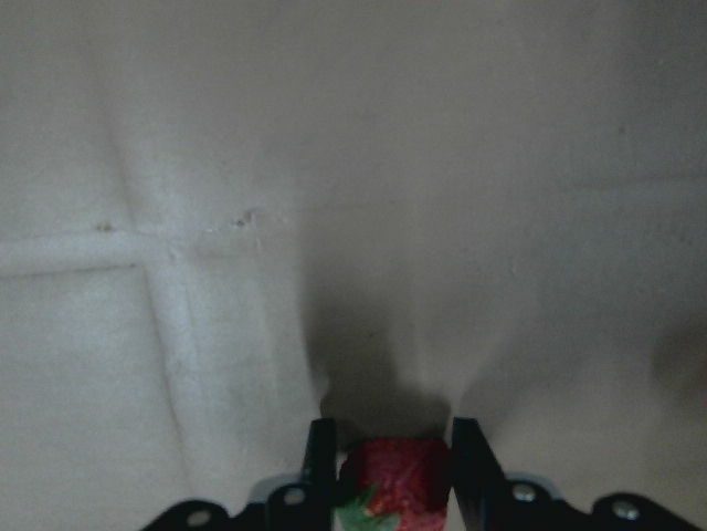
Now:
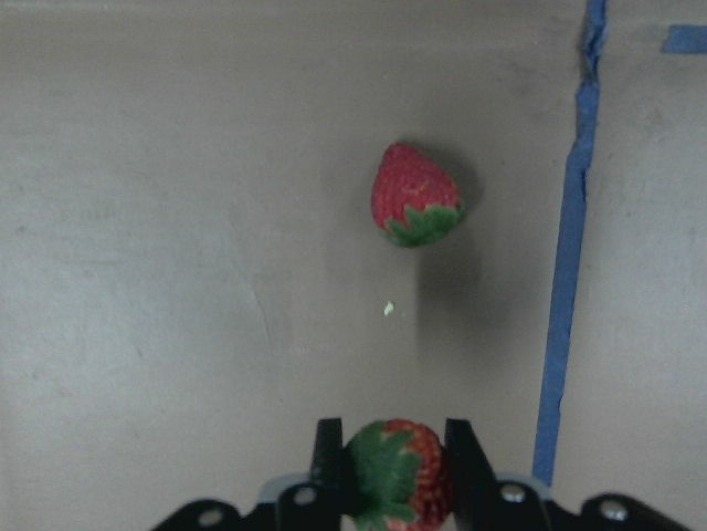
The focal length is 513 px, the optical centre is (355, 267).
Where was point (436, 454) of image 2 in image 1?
moved
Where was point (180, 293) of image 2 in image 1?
hidden
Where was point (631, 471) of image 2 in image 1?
out of view
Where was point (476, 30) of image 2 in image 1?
out of view
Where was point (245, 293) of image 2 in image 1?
hidden
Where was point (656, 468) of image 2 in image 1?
out of view
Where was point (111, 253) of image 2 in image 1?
hidden
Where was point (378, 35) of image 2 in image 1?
out of view
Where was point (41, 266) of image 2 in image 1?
hidden
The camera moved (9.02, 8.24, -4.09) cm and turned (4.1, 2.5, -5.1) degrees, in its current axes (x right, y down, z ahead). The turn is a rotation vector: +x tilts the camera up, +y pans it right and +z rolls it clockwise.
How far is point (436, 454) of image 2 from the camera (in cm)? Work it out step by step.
In image 1: it moved, so can't triangulate
Depth by eye ≈ 13.7 cm
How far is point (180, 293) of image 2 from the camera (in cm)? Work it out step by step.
In image 1: hidden, so can't triangulate
Depth by eye ≈ 20.3 cm
